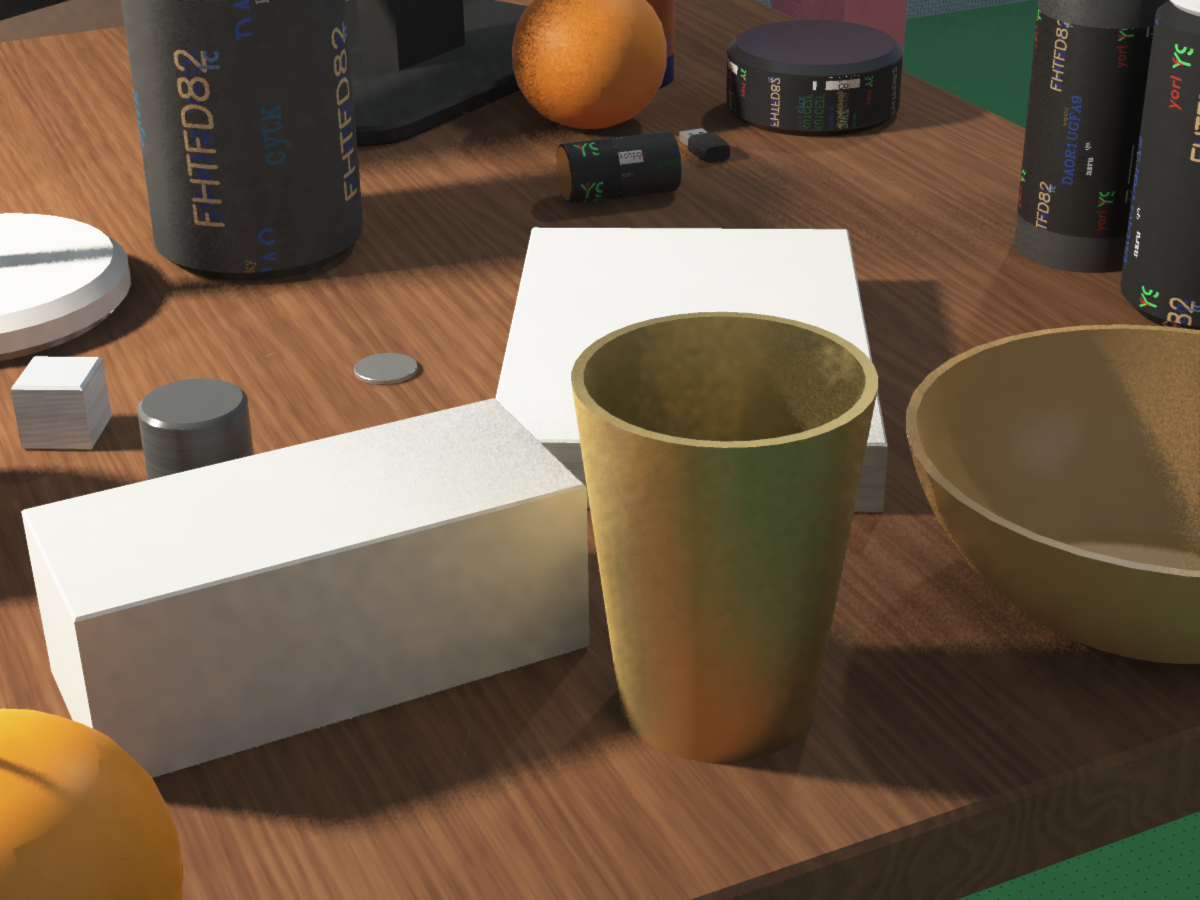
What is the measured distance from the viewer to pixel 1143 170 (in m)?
0.677

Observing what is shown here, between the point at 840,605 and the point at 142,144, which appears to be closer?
the point at 840,605

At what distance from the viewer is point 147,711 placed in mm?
456

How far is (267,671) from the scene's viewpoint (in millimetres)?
468

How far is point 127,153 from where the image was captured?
87.9 centimetres

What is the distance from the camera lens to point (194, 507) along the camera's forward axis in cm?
48.2

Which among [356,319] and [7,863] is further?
[356,319]

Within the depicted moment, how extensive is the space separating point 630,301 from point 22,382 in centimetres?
20.9

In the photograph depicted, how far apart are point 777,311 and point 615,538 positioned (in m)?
0.225

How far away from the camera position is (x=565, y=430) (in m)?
0.575

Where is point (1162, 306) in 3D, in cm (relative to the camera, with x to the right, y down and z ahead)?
(20.7, -5.3, 68.4)

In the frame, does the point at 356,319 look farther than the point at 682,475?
Yes

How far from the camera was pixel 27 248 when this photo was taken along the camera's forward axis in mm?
729

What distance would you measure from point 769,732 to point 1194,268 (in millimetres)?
299

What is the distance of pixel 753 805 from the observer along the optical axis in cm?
45.4

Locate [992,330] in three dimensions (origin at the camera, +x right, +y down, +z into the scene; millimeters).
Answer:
(146, -45, 693)

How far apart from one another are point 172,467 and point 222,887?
0.164 m
